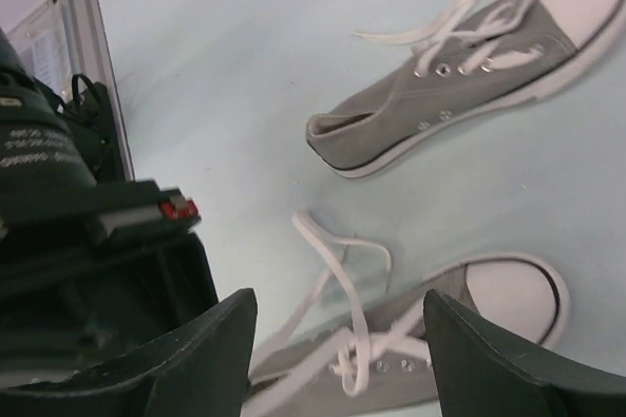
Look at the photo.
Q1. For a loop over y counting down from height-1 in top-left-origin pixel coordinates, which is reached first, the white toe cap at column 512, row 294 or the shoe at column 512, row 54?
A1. The white toe cap.

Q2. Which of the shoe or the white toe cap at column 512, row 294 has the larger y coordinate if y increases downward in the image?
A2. The white toe cap.

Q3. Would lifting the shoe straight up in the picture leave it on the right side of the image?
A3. Yes.

